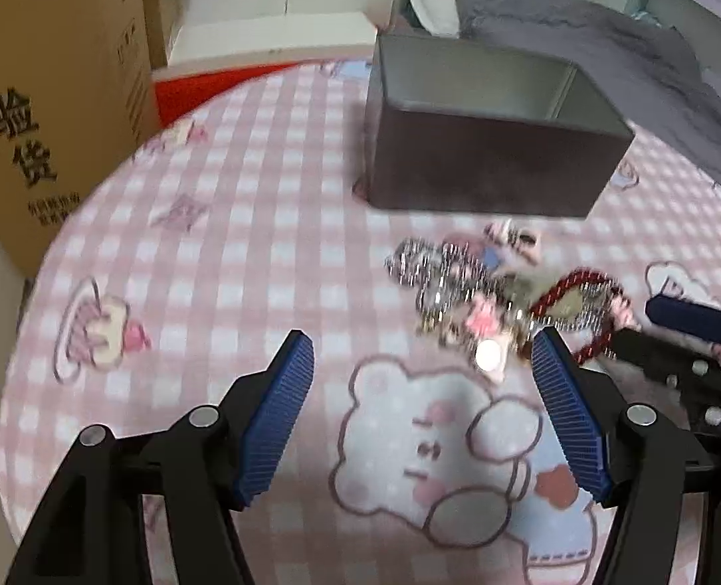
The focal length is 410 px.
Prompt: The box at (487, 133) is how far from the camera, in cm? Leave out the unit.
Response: 17.4

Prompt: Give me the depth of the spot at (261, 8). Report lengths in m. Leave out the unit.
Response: 1.070

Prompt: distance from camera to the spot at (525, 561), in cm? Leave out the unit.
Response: 12.4

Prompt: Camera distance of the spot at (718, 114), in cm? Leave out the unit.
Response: 78.3

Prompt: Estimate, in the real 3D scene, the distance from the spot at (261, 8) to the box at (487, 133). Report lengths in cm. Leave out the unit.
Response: 127.9

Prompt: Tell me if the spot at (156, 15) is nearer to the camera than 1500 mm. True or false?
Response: True.

